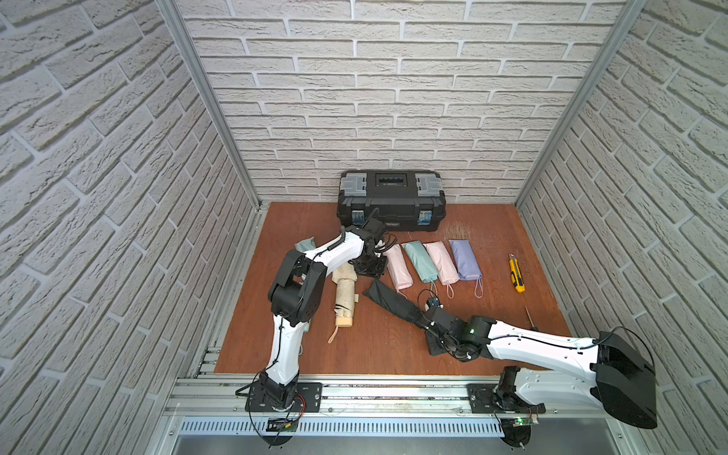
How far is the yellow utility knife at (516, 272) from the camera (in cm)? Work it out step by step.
True span ≈ 15.8 cm
Endpoints: (510, 252), (521, 292)
Span in the image = √((521 − 510)² + (292 − 252)²) = 41 px
Focal length ≈ 270 px
Depth = focal length × true span ÷ span in the image = 270 × 15.8 ÷ 41 = 104.0 cm
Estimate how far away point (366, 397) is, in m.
0.769
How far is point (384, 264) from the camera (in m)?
0.870
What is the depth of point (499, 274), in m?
1.006
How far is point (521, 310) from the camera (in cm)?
92.2
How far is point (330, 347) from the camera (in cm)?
84.3
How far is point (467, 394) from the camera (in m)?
0.773
